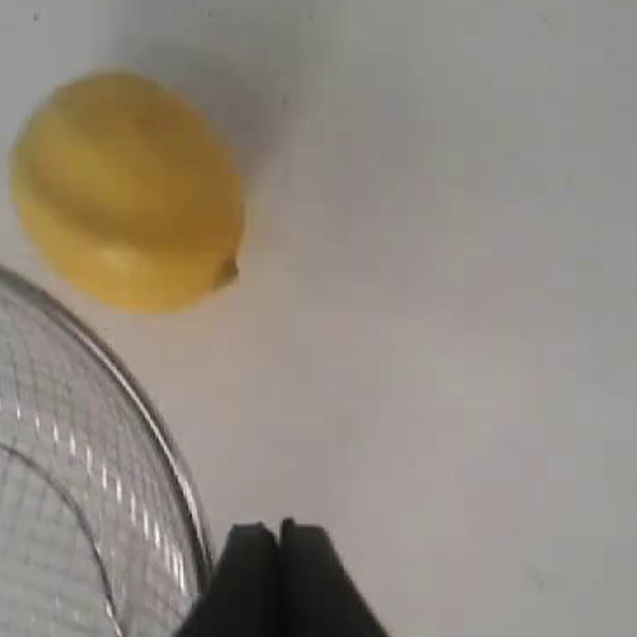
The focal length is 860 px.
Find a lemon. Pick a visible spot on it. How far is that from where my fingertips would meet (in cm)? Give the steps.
Where the fingertips would meet: pixel (278, 587), depth ~ 12.0 cm
Lemon: pixel (126, 189), depth ~ 20.6 cm
Forward = object depth - fingertip depth = 20.6 - 12.0 = 8.6 cm
Right of the fingertips ~ -3.5 cm
Down from the fingertips ~ -7.3 cm
Distance = sqrt(forward**2 + right**2 + down**2) = sqrt(8.6**2 + (-3.5)**2 + (-7.3)**2) = 11.8 cm
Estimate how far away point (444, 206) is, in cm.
25.4
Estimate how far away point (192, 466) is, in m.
0.257
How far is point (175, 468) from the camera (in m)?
0.197
